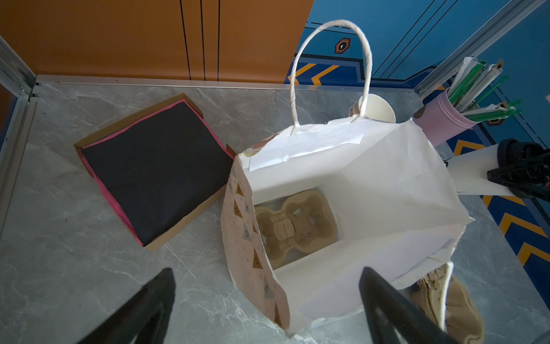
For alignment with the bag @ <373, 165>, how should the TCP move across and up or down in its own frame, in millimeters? 153 mm right, 35 mm down
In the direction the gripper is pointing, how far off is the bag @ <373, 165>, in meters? 0.192 m
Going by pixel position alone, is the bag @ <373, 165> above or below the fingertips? above
